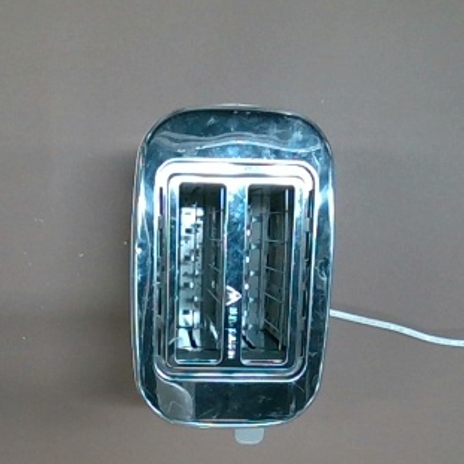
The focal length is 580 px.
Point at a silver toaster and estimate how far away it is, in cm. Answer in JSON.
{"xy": [232, 220], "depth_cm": 43.8}
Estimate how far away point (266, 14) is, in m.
0.59
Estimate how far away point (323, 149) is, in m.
0.43
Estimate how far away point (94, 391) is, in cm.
64.3
